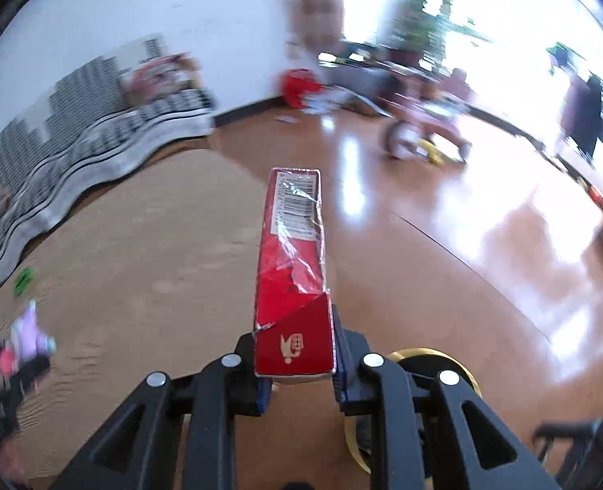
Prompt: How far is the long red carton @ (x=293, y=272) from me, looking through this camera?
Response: Roughly 8.7 cm

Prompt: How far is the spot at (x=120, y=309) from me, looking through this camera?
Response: Roughly 24.2 cm

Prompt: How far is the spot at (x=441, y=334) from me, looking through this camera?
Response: Roughly 62.7 cm

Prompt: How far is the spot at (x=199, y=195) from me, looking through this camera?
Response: Roughly 37.8 cm

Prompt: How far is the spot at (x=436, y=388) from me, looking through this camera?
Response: Roughly 6.0 cm

